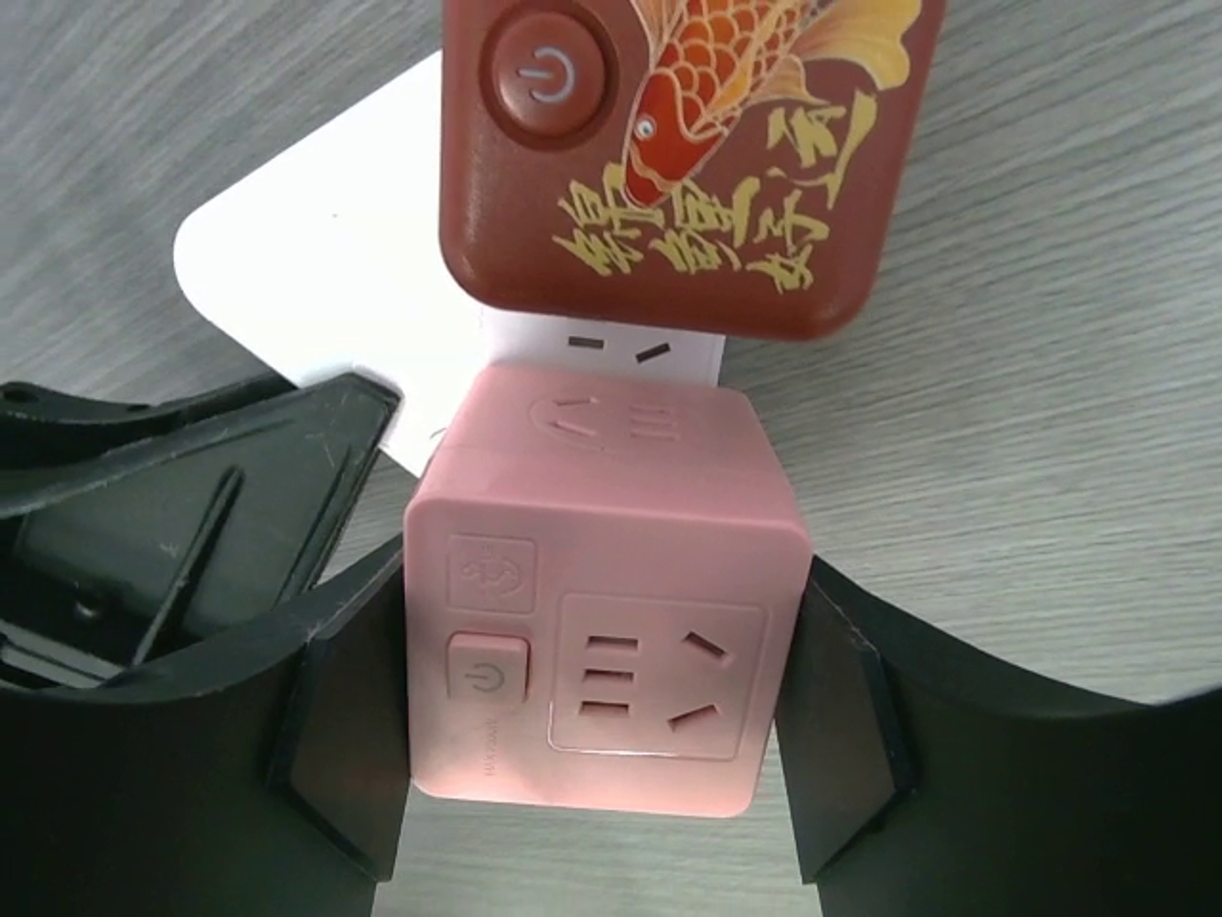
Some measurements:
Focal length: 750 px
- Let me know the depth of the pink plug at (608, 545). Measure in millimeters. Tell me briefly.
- From the viewpoint of this photo, the pink plug at (608, 545) is 106 millimeters away.
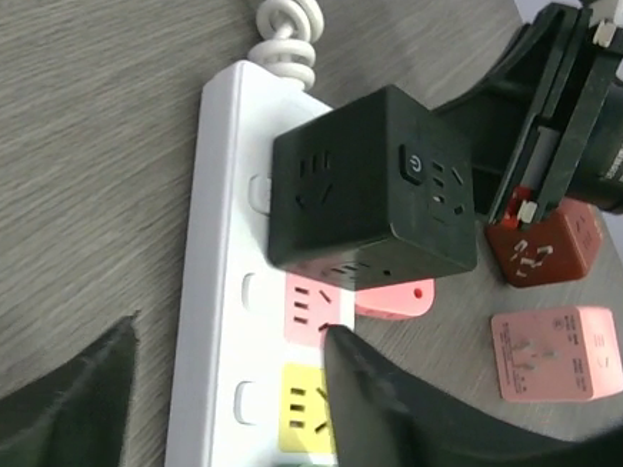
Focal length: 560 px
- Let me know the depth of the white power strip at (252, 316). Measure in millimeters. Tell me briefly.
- From the viewpoint of this photo, the white power strip at (252, 316) is 215 millimeters away.
